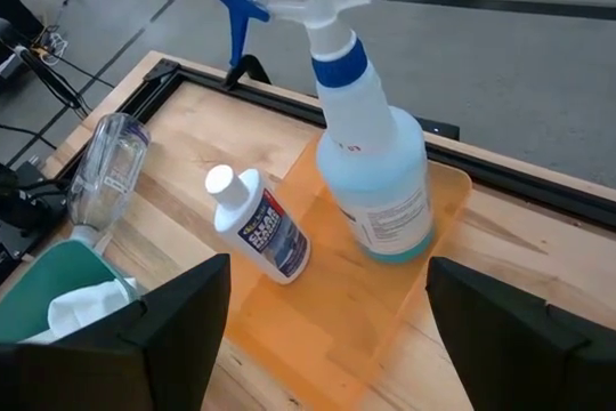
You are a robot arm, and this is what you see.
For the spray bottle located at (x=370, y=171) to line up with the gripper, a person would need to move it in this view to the left.
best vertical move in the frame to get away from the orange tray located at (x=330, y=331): up
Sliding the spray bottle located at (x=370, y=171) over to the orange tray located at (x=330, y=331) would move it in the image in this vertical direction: down.
